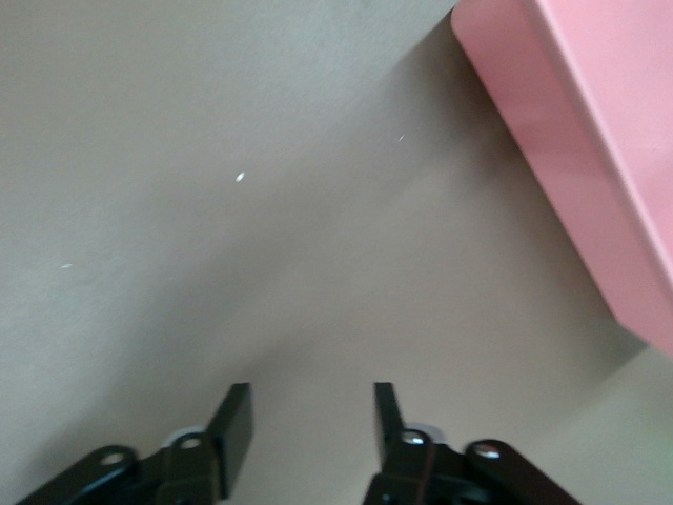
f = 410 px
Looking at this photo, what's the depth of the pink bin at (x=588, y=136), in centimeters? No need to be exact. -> Approximately 21 cm.
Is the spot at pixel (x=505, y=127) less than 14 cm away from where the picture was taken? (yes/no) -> No.
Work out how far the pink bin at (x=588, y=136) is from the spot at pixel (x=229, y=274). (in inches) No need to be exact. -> Approximately 9 in.
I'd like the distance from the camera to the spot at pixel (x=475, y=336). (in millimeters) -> Approximately 323 mm.
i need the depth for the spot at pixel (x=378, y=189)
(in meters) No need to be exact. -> Approximately 0.28 m.
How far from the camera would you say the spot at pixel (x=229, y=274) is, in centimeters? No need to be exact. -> Approximately 28 cm.
